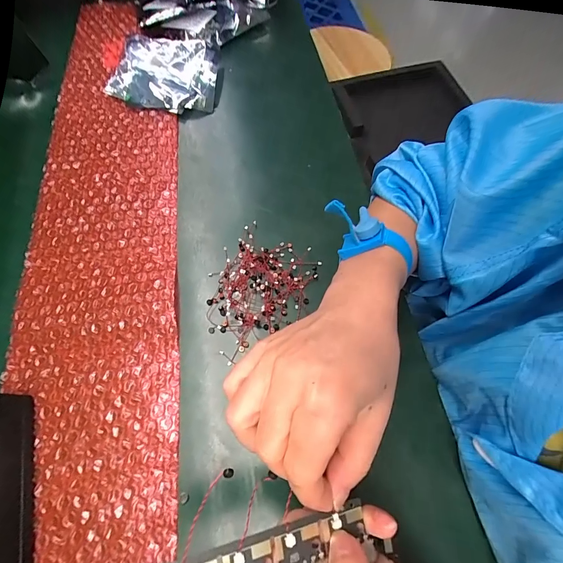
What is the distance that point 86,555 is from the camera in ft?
0.671

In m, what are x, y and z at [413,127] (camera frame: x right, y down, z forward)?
(0.325, -0.379, 0.761)

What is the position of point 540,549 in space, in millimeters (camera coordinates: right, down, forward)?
(127, 132, 152)

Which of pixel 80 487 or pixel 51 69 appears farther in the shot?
pixel 51 69

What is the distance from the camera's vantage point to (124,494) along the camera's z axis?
218mm

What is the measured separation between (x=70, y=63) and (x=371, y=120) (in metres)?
0.563

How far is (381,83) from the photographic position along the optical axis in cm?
61.3

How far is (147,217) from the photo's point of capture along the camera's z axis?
30.5 centimetres

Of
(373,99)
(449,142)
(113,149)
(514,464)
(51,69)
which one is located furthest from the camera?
(373,99)

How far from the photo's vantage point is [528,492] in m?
0.152

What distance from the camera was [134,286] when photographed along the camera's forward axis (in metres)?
0.272

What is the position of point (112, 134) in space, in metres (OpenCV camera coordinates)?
(-0.189, -0.164, 0.345)

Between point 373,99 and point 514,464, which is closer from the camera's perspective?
point 514,464

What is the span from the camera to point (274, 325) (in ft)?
0.867

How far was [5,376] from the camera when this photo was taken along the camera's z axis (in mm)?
250

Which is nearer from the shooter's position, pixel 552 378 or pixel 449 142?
pixel 552 378

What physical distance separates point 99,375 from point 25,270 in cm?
12.8

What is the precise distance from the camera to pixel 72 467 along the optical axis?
8.82 inches

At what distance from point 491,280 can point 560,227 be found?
4.5 centimetres

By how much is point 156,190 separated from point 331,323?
0.254 meters

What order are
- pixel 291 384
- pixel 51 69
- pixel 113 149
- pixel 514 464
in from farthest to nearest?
pixel 51 69 > pixel 113 149 > pixel 514 464 > pixel 291 384

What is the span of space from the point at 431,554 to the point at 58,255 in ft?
1.280

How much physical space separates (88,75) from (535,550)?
0.585 meters
